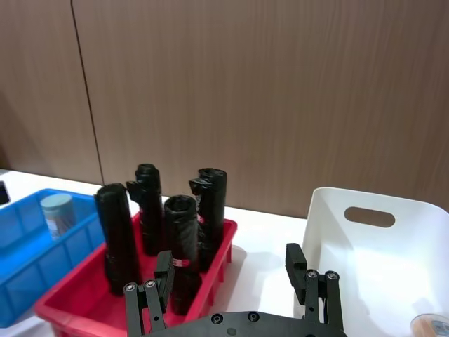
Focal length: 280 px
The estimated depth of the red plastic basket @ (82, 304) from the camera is 0.363 m.
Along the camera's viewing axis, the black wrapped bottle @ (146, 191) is 0.436 m out.
